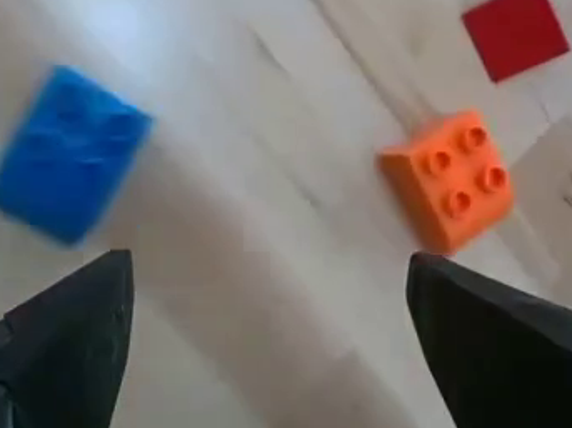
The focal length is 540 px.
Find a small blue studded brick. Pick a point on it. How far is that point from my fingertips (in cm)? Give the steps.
Where the fingertips would meet: pixel (279, 273), depth ≈ 10.9 cm
Small blue studded brick: pixel (67, 150), depth ≈ 15.2 cm
Ahead = object depth - fingertip depth = 15.2 - 10.9 = 4.3 cm
Right of the fingertips ≈ -5.6 cm
Down from the fingertips ≈ -2.7 cm
Distance = √(ahead² + right² + down²) = √(4.3² + (-5.6)² + (-2.7)²) = 7.6 cm
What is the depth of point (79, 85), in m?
0.15
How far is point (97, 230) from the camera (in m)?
0.18
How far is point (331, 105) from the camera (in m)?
0.19
